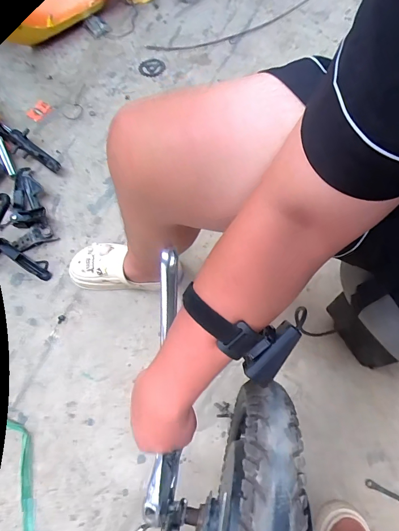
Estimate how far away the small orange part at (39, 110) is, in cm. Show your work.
Edges: (31, 119), (48, 103)
Actual size ≈ 7.2 cm
Size in pixels = √((48 - 31)² + (119 - 103)²) = 23 px
Focal length ≈ 330 px
Distance = focal length · actual size / size in pixels = 330 · 7.2 / 23 = 103.3 cm
